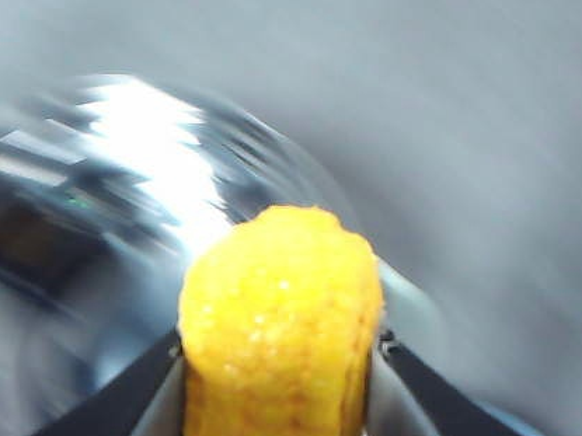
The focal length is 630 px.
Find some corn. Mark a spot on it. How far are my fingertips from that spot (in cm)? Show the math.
Where the fingertips would meet: at (277, 341), depth ~ 13.4 cm
Corn: at (281, 306), depth ~ 10.5 cm
Forward = object depth - fingertip depth = 10.5 - 13.4 = -2.9 cm
Right of the fingertips ~ 0.1 cm
Down from the fingertips ~ -1.1 cm
Straight-line distance = sqrt(forward**2 + right**2 + down**2) = sqrt((-2.9)**2 + 0.1**2 + (-1.1)**2) = 3.1 cm
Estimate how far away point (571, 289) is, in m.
0.411
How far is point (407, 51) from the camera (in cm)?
50.1
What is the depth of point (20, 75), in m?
0.539
